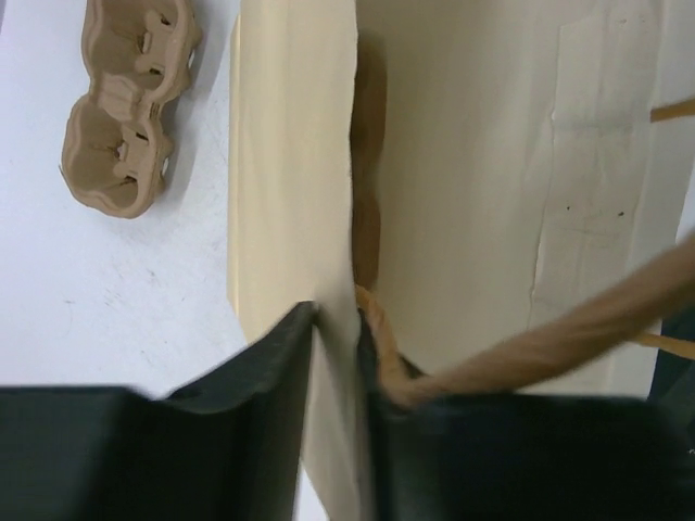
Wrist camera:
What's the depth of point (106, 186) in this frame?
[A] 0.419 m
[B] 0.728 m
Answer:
A
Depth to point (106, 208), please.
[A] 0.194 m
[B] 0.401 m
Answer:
B
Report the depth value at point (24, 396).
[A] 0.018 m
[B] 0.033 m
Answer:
B
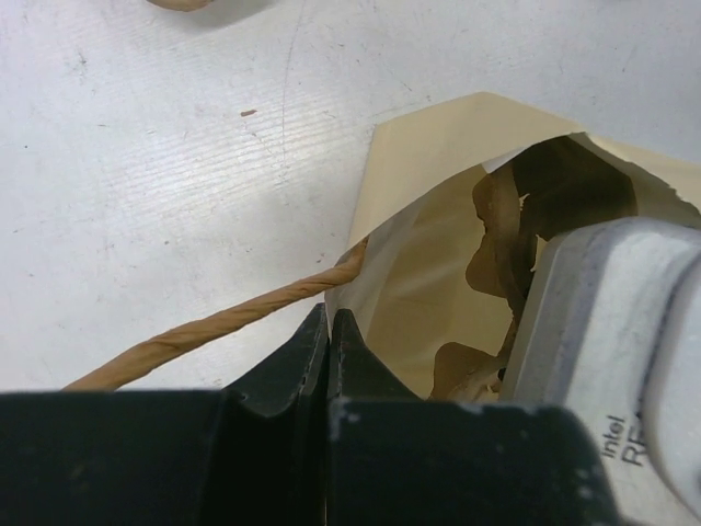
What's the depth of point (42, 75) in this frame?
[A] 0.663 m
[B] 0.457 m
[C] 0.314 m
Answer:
C
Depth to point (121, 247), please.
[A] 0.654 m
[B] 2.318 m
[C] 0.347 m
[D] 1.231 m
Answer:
C
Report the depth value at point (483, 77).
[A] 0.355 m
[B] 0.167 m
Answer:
A
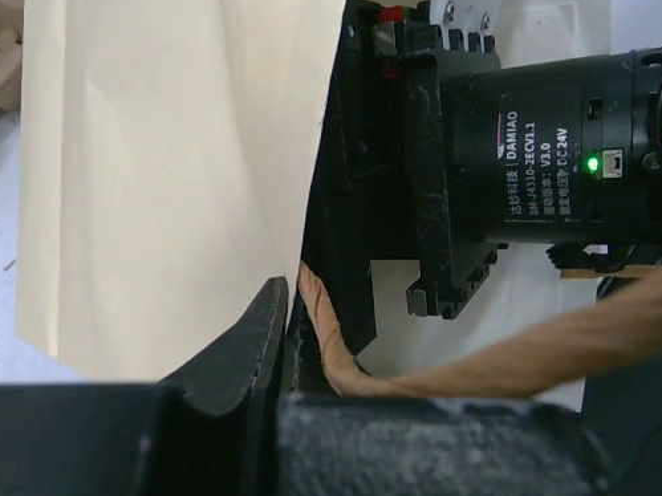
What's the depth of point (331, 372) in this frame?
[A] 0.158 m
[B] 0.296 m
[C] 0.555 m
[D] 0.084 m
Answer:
D
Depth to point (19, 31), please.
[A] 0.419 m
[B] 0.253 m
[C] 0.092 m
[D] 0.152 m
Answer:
A
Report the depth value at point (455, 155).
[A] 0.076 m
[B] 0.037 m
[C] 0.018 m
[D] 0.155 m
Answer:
D
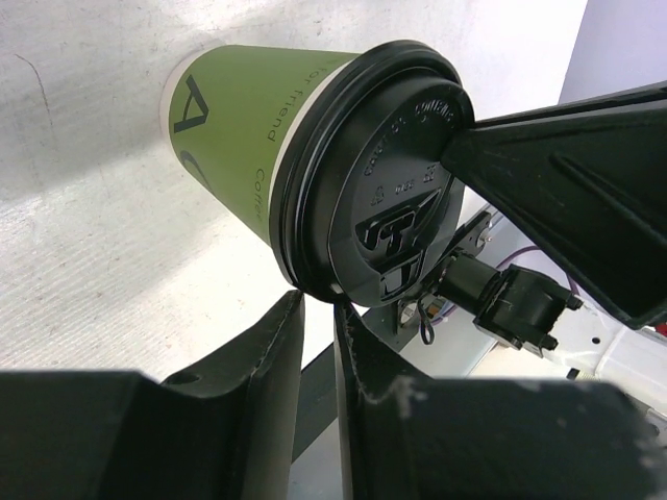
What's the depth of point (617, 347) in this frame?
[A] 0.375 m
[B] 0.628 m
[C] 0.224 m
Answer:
A
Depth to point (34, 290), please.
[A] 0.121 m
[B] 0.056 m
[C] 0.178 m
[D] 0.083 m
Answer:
C
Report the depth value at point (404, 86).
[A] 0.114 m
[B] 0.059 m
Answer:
A
